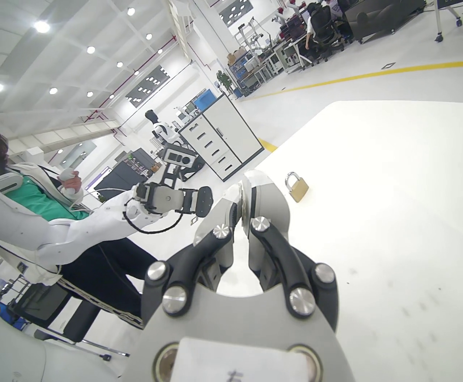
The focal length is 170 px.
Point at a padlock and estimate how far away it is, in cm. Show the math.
Pixel: (299, 187)
Edges: (289, 191), (303, 179)
Apparent size = √((303 − 289)² + (191 − 179)²) = 18 px
True size ≈ 4.0 cm
Depth = focal length × true size ÷ apparent size = 170 × 4.0 ÷ 18 = 37.8 cm
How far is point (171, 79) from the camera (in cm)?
554.6
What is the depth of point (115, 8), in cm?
322.6
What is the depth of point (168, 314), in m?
0.053
